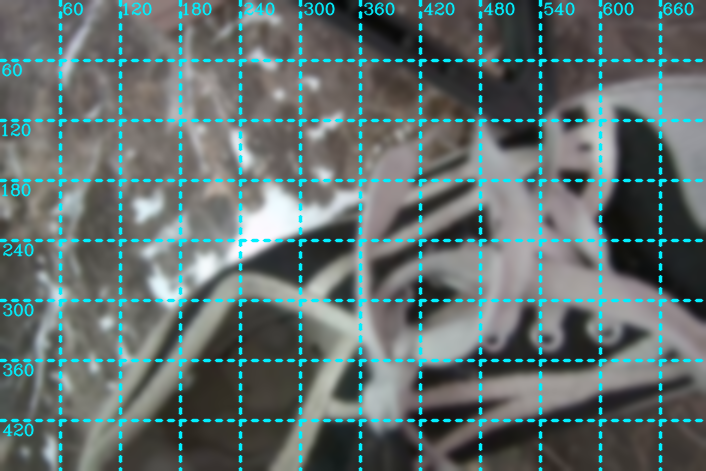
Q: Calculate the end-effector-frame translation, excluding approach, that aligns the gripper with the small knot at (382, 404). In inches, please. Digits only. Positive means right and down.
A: 0.1, -0.5
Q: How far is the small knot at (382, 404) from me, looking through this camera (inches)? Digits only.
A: 3.5
